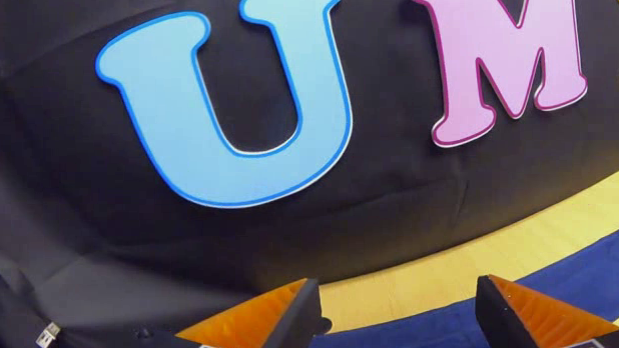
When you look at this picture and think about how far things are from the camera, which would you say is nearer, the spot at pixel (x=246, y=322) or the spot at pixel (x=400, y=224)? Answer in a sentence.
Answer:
It looks like the spot at pixel (x=246, y=322) is nearer.
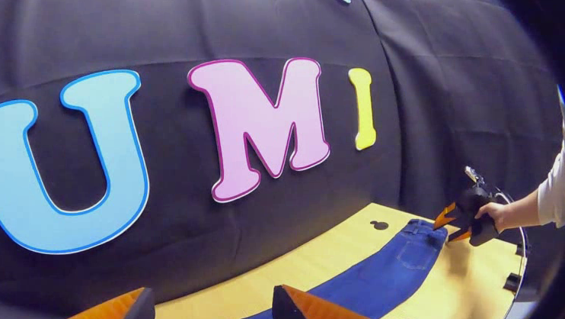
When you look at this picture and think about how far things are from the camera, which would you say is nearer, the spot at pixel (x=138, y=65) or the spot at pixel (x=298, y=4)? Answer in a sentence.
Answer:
It looks like the spot at pixel (x=138, y=65) is nearer.
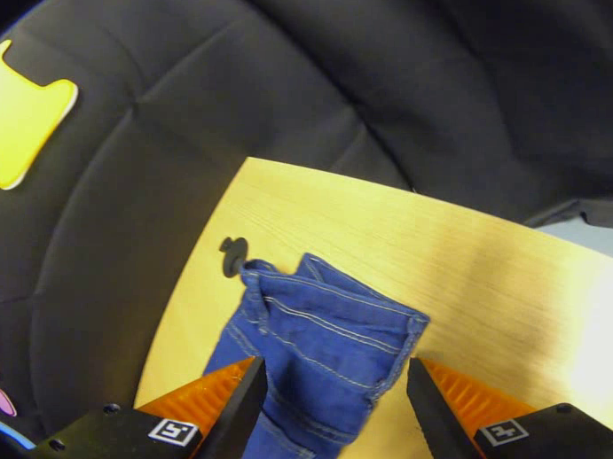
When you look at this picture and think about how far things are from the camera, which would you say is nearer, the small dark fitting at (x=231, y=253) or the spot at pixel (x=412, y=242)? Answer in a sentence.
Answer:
It looks like the spot at pixel (x=412, y=242) is nearer.
